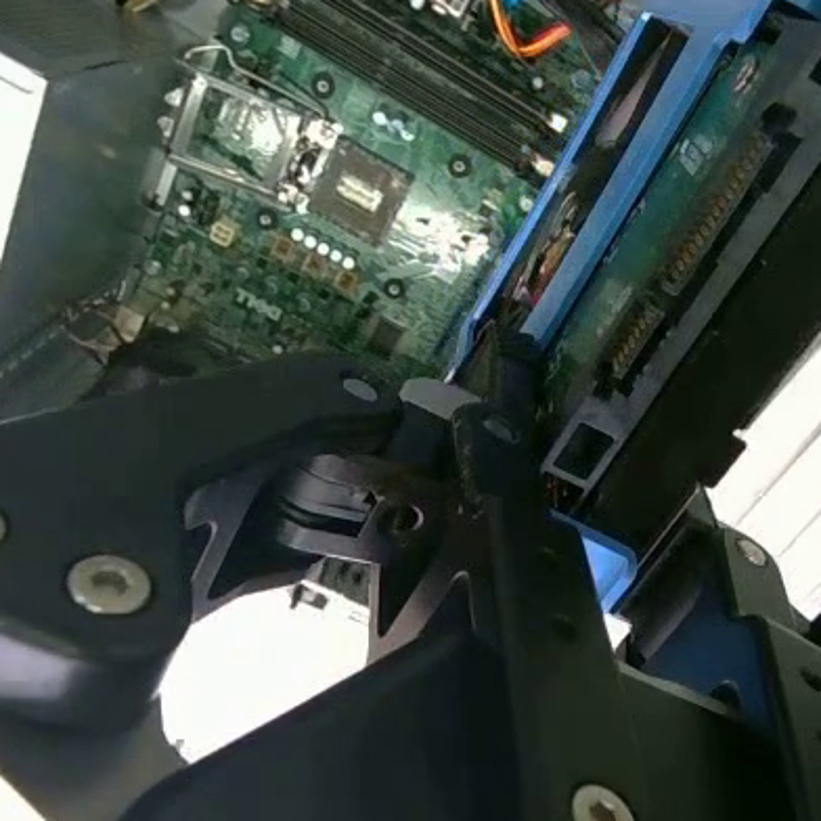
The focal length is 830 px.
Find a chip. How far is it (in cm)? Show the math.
Pixel: (363, 189)
Opposite edges: (323, 172), (397, 211)
Size in pixels = √((397 - 323)² + (211 - 172)²) = 84 px
Real size ≈ 4.1 cm
Distance = focal length · real size / size in pixels = 830 · 4.1 / 84 = 40.5 cm
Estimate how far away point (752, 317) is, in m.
0.115
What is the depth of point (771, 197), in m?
0.108
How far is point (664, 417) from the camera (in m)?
0.122
